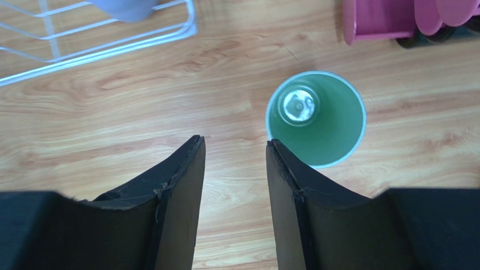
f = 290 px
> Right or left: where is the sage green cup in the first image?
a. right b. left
a.
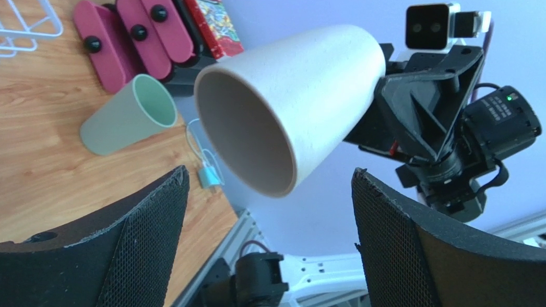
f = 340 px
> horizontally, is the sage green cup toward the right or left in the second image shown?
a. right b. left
b.
